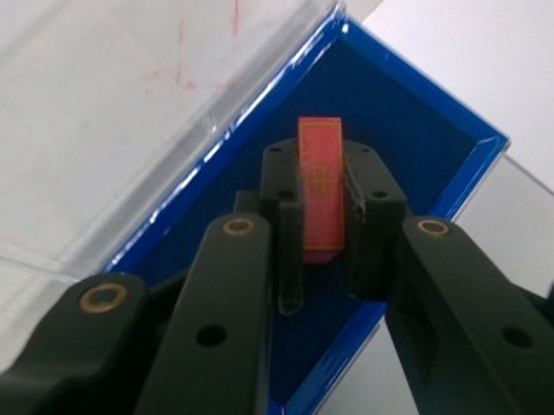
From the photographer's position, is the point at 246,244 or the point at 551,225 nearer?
the point at 246,244

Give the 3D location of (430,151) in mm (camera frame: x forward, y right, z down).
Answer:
(136, 56, -21)

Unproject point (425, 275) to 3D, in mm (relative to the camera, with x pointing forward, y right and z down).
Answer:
(67, 27, 12)

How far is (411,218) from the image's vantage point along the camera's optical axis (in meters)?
0.083

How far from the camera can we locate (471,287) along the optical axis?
0.062m

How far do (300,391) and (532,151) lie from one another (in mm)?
132

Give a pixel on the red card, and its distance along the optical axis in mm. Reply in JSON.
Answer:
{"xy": [321, 189], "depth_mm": 103}

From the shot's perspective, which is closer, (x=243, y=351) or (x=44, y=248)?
(x=243, y=351)

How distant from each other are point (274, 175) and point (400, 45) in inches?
3.93

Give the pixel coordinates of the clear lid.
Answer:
[137, 95]

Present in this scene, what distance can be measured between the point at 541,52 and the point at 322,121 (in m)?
0.123

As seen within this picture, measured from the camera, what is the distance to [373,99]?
0.139m

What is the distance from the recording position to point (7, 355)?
0.441ft

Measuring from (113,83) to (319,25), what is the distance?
8.4cm

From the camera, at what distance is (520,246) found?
5.71 inches

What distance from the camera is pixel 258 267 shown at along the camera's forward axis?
0.068m

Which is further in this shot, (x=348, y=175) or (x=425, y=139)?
(x=425, y=139)

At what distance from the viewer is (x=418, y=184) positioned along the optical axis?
5.26 inches

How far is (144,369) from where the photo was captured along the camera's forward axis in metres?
0.064
